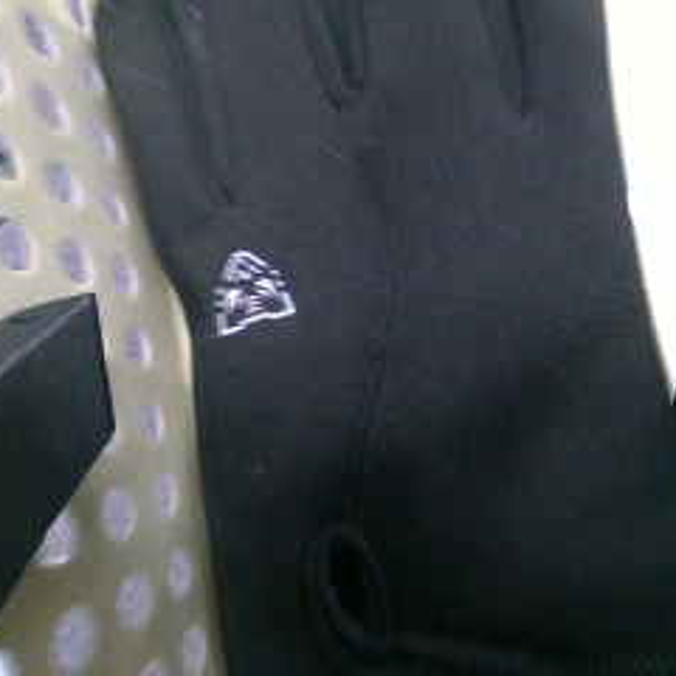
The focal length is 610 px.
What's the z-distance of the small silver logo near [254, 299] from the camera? 10.4 cm, roughly.
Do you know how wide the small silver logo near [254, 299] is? About 1.2 cm.
